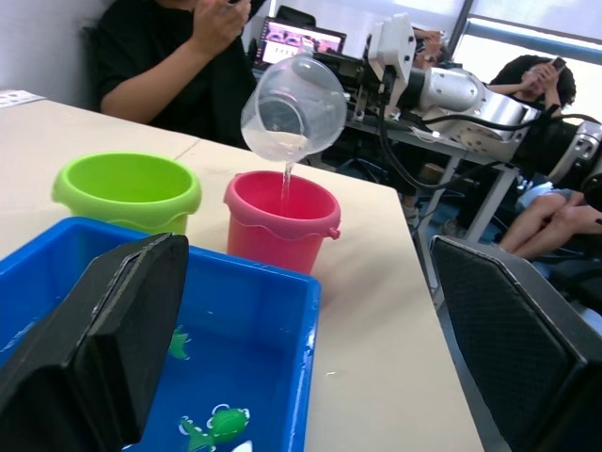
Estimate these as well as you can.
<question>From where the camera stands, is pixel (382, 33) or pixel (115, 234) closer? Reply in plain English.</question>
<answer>Checking pixel (382, 33) against pixel (115, 234), the one with less depth is pixel (115, 234).</answer>
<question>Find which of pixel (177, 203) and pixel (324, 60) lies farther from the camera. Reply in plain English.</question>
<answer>Of pixel (177, 203) and pixel (324, 60), the camera is farther from pixel (324, 60).</answer>
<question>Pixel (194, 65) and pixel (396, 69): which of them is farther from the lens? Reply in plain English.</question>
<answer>Depth comparison of pixel (194, 65) and pixel (396, 69): the farther is pixel (194, 65).</answer>
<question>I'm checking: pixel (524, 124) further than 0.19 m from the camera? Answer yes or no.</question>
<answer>Yes</answer>
